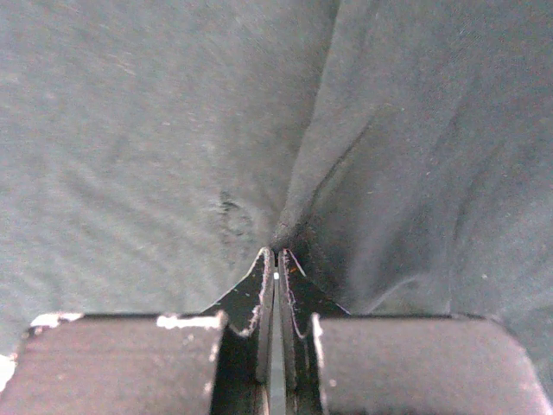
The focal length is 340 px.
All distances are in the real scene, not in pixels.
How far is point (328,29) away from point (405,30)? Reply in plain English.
Measured in 3D, the distance from point (328,29) to point (405,30) is 2.8cm.
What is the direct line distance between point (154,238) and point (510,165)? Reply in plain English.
The segment joining point (154,238) and point (510,165) has a length of 16.7cm.
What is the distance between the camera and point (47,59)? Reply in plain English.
Point (47,59) is at a depth of 13.2cm.
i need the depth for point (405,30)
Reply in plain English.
The camera depth at point (405,30) is 12.1cm.
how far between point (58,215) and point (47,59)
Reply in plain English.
distance from point (58,215) to point (47,59) is roughly 7.2cm
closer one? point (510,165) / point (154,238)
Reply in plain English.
Looking at point (510,165) and point (154,238), what sits nearer the lens is point (510,165).
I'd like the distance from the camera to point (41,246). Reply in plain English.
In camera coordinates, point (41,246) has a depth of 17.3cm.
